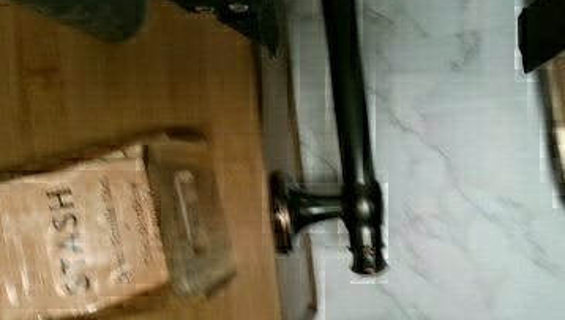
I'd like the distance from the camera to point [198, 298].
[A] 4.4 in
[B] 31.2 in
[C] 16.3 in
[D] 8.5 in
[D]
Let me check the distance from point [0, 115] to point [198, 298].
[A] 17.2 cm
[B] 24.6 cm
[A]
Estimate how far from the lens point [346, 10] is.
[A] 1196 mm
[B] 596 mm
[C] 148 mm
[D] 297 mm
[D]
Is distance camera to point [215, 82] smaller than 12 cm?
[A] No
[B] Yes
[A]
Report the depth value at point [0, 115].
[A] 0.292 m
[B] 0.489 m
[A]
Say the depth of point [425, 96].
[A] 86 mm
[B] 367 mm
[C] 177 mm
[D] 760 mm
[B]
